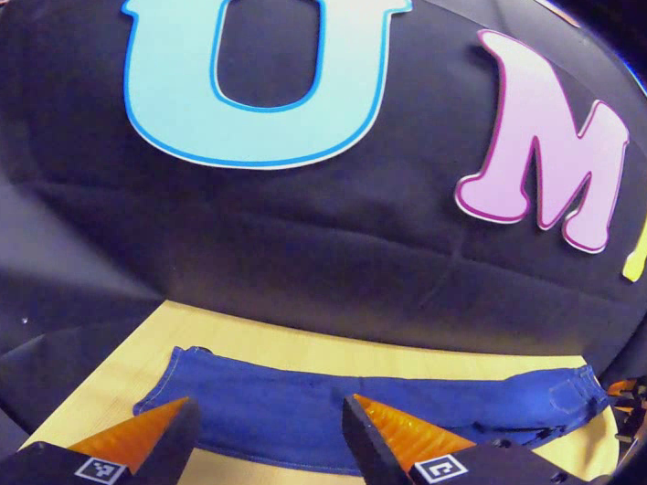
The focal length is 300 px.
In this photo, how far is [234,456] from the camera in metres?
0.251

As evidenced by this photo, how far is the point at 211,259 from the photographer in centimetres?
42.7

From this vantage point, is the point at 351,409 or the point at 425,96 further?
the point at 425,96

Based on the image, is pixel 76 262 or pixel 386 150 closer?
pixel 386 150

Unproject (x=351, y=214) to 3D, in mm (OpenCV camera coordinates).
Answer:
(34, -39, 353)

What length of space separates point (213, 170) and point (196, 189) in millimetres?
43

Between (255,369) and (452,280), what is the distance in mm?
338

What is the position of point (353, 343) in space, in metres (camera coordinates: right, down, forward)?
(0.061, 0.211, 0.513)

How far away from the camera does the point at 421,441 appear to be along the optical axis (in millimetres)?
89

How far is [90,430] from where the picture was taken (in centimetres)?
21.2

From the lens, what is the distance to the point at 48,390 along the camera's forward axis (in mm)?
319

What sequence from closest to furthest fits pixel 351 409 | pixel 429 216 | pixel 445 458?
pixel 445 458 → pixel 351 409 → pixel 429 216

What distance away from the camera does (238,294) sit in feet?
1.563

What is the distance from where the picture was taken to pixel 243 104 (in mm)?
277

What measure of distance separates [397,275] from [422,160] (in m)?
0.189

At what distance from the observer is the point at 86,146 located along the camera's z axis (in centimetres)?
30.4

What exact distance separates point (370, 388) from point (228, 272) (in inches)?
12.31

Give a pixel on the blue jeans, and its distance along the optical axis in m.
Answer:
(326, 406), 0.359 m
